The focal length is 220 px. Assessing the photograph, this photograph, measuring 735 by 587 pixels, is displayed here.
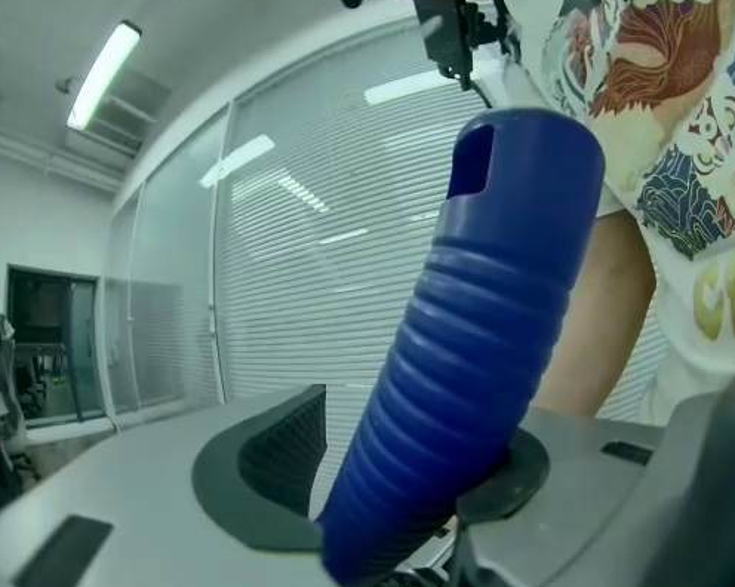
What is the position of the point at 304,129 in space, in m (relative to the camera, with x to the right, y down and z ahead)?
(-0.272, -0.698, 0.799)

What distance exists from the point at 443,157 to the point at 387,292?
1.507 feet

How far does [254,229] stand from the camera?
851mm

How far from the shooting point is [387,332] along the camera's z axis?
2.129 feet

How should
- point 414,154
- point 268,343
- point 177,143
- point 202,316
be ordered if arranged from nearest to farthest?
point 414,154 → point 268,343 → point 202,316 → point 177,143

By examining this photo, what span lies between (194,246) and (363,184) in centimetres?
95.3

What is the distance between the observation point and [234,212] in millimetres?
902

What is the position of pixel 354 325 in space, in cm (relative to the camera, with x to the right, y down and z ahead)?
(-3.8, 9.8, 68.4)

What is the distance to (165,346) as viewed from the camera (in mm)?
1073

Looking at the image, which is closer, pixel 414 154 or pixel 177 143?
pixel 414 154

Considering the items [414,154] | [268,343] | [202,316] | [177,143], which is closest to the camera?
[414,154]

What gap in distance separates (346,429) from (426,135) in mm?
1004

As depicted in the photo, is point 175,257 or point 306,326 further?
point 175,257

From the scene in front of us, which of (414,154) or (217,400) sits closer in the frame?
(414,154)

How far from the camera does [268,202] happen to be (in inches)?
32.75

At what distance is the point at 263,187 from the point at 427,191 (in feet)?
2.263

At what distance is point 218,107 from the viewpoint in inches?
41.38

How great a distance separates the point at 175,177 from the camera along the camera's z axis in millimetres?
1170

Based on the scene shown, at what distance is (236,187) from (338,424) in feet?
3.619

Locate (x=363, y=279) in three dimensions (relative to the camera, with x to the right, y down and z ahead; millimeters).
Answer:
(-11, -43, 681)

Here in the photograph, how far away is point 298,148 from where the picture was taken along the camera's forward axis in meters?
0.800

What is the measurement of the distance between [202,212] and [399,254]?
3.552ft

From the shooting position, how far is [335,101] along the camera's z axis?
757mm
